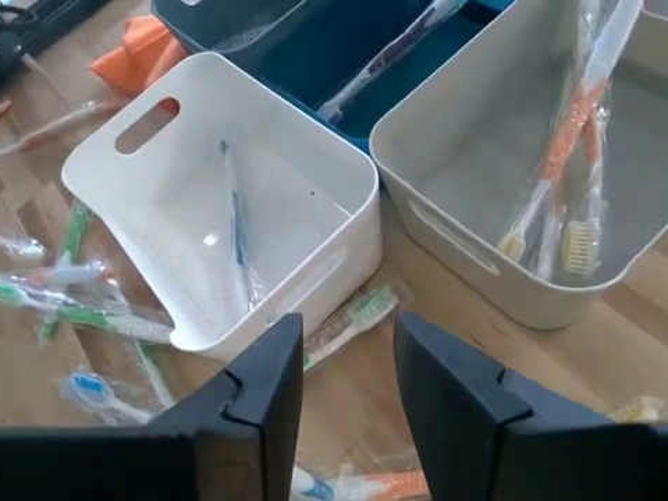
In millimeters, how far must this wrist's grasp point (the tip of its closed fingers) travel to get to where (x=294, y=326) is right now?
21

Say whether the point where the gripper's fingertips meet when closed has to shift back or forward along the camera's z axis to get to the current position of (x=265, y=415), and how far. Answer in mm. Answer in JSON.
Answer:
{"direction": "back", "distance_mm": 50}

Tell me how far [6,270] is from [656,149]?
49.6cm

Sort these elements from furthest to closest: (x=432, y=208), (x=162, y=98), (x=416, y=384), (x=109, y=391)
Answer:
(x=162, y=98) > (x=109, y=391) > (x=432, y=208) > (x=416, y=384)

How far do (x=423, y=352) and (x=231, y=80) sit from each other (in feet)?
0.936

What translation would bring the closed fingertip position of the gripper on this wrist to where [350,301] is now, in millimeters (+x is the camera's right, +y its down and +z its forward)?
(5, 14, 175)

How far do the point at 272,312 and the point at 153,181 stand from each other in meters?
0.193

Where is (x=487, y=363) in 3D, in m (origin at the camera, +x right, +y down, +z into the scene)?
(0.026, 0.019, 0.076)

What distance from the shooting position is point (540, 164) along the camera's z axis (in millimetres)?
275

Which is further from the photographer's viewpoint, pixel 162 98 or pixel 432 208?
pixel 162 98

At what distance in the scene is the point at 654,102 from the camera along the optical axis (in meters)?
0.297

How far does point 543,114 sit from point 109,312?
1.095 ft

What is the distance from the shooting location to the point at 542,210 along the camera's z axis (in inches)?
10.31

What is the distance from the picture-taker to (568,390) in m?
0.235

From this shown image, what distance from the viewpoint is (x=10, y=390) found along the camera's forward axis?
31.6cm

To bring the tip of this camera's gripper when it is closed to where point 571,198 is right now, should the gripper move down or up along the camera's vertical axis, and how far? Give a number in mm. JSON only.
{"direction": "up", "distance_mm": 48}

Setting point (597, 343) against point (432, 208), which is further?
point (597, 343)

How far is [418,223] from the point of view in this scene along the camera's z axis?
25.8 centimetres

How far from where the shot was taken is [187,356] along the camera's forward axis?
0.295 metres

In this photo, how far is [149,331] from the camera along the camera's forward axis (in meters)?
0.298

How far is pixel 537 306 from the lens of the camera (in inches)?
8.56

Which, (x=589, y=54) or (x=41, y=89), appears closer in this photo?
(x=589, y=54)

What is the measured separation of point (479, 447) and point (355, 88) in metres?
0.315

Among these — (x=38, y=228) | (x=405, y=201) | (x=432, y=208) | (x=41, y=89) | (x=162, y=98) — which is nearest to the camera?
(x=432, y=208)

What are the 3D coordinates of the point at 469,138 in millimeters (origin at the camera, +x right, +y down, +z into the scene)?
(92, -76, 310)

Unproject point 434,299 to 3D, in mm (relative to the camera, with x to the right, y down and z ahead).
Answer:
(60, 30, 274)

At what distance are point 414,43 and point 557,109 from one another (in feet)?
0.359
